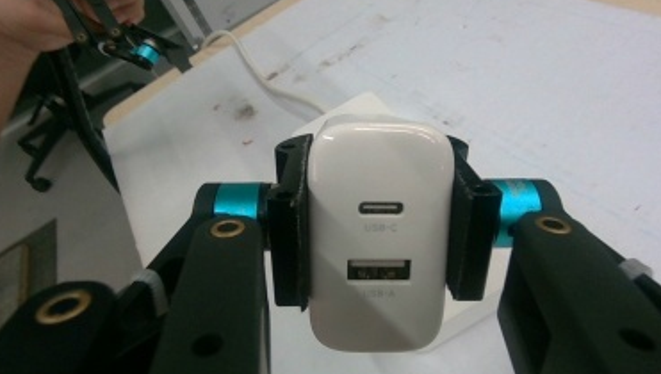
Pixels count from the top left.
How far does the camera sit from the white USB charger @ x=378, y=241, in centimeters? 9.3 cm
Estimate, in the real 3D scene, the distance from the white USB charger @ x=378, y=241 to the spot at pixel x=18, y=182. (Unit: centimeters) 252.0 cm
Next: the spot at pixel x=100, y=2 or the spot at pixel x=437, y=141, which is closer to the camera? the spot at pixel x=437, y=141
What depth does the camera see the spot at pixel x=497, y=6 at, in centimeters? 42.3 cm
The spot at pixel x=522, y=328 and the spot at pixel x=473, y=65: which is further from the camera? the spot at pixel x=473, y=65
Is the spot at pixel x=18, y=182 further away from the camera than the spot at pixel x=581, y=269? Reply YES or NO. YES
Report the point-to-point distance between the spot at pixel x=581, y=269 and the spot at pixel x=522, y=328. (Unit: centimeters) 1.7 cm
